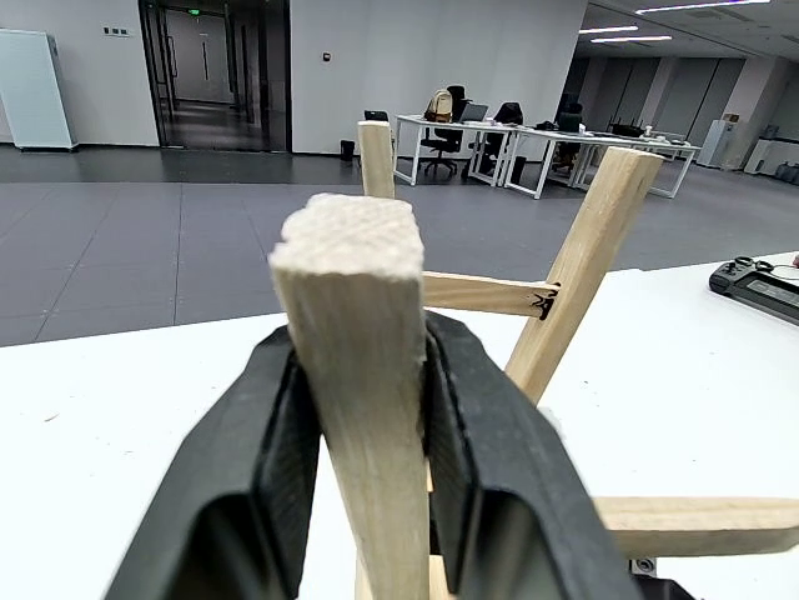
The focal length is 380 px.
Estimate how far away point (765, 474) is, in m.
0.323
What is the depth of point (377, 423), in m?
0.079
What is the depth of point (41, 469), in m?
0.260
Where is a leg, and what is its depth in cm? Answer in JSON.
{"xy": [350, 268], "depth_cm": 6.3}
